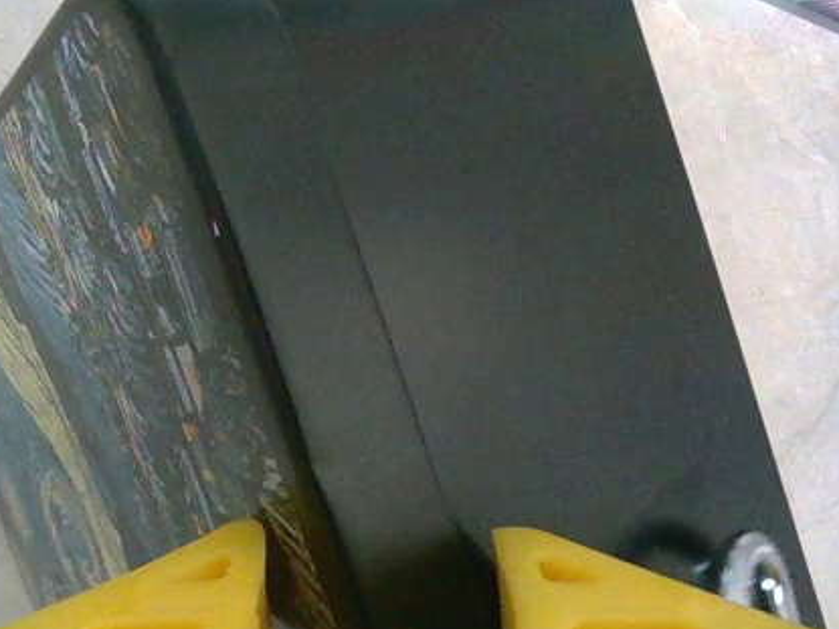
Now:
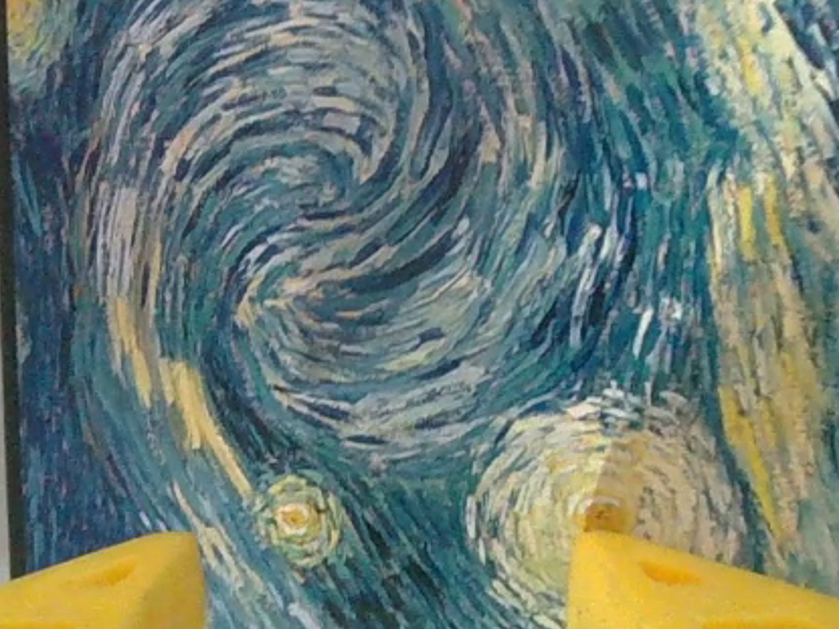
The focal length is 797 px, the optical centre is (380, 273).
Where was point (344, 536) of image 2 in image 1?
out of view
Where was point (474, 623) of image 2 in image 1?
out of view
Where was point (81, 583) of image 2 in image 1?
on the gripper
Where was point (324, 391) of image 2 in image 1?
out of view
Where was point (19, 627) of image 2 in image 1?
on the gripper
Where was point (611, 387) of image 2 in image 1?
out of view
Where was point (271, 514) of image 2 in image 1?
out of view
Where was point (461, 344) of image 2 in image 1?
out of view
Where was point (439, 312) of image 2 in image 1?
out of view
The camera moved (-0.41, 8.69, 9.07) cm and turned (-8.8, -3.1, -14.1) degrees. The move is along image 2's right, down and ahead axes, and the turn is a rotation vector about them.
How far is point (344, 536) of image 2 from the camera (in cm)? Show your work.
Same point in image 1: out of view, so can't triangulate
Depth ≈ 11.3 cm
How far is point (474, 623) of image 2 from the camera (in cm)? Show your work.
Same point in image 1: out of view, so can't triangulate
Depth ≈ 10.7 cm
